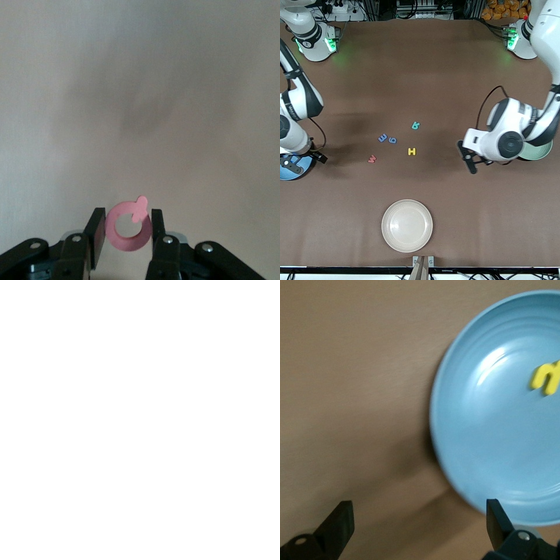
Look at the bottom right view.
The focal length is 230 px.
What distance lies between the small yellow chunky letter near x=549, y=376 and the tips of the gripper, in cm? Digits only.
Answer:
15.6
